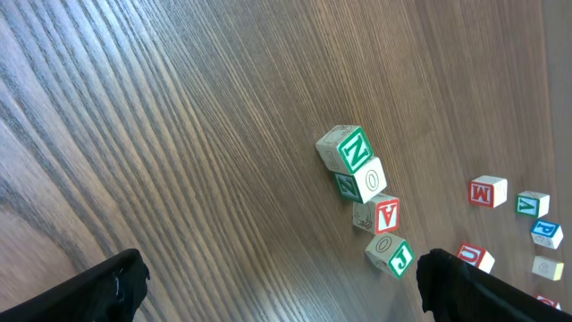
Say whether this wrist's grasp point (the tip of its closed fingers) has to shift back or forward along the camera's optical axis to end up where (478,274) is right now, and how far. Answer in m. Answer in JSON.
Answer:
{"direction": "back", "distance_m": 0.022}

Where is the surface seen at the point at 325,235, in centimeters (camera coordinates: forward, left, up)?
(26.6, -3.6, -6.7)

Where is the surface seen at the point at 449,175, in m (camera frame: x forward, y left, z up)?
(0.347, -0.196, -0.016)

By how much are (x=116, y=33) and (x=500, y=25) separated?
0.42 metres

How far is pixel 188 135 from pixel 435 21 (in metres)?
0.28

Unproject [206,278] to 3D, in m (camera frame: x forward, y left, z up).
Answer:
(0.216, 0.060, -0.087)

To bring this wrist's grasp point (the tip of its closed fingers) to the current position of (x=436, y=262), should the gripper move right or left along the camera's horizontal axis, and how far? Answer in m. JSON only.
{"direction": "right", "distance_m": 0.048}

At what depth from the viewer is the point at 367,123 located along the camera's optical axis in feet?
0.90

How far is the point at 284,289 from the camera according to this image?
0.25 metres

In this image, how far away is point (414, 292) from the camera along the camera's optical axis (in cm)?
34.4

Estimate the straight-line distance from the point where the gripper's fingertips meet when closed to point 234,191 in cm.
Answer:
13.0

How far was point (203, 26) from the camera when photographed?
193 mm

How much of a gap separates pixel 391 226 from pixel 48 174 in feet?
0.85

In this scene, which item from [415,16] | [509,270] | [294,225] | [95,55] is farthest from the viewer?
[509,270]

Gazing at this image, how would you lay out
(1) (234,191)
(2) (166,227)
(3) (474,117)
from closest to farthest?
(2) (166,227) < (1) (234,191) < (3) (474,117)

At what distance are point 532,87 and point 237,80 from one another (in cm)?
44.7

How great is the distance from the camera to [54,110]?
0.528 feet

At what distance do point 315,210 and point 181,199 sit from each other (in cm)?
11.5

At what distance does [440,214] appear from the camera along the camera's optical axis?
348 mm

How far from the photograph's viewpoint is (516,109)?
40.3cm

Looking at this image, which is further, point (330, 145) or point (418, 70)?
point (418, 70)

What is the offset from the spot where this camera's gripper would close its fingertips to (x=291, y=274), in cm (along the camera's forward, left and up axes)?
(15.9, -0.6, -6.4)

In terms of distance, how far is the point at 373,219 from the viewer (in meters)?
0.26

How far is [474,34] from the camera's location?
0.34 meters

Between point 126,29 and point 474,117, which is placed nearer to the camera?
point 126,29

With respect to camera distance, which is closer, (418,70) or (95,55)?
(95,55)

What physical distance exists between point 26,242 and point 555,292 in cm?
81.0
